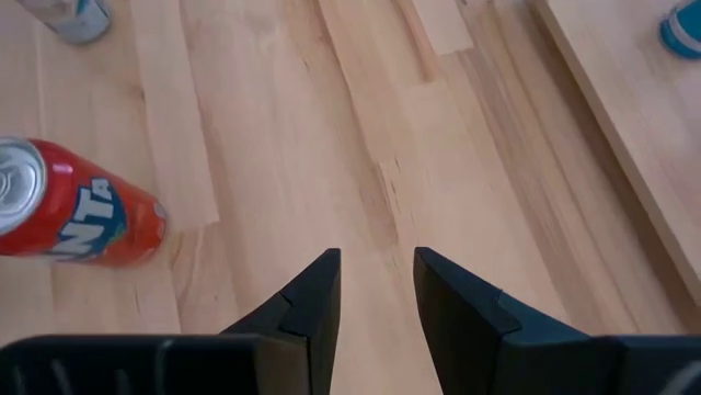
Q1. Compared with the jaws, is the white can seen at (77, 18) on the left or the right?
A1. Pretty sure it's left.

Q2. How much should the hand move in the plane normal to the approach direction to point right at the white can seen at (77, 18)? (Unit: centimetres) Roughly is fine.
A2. The gripper should go 25 cm to the left and 10 cm up.

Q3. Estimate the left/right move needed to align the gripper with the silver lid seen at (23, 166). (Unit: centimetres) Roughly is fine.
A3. Just about 18 cm to the left.

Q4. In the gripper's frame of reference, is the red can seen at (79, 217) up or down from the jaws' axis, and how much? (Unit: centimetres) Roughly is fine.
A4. The gripper's vertical error to the red can seen at (79, 217), expressed in its own frame, is 2 cm down.

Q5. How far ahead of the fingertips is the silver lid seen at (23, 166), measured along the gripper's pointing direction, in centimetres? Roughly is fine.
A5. That'd be 8 cm.

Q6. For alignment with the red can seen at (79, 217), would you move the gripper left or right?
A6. The answer is left.

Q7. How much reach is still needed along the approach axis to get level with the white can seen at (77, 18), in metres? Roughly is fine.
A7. The white can seen at (77, 18): 0.25 m.

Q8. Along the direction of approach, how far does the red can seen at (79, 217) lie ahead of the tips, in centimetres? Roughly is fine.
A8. About 8 cm, forward only.

